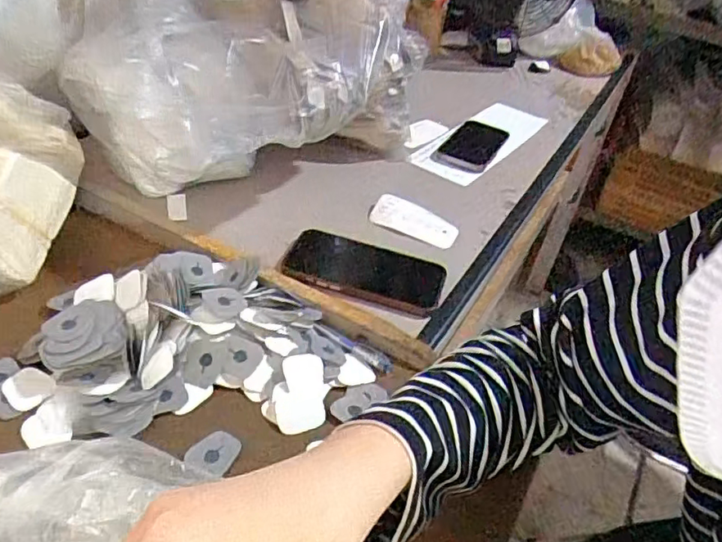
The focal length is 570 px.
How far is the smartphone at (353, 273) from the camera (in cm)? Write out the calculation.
Edge pixels: (287, 250), (441, 295)
Real size across the line of sight ≈ 16.8 cm
Size in pixels = √((441 - 287)² + (295 - 250)²) = 160 px
Distance from the camera = focal length · real size / size in pixels = 570 · 16.8 / 160 = 59.9 cm
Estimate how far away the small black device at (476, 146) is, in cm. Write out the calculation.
Edge pixels: (433, 156), (509, 134)
Real size across the line of sight ≈ 11.8 cm
Size in pixels = √((509 - 433)² + (156 - 134)²) = 79 px
Distance from the camera = focal length · real size / size in pixels = 570 · 11.8 / 79 = 85.1 cm
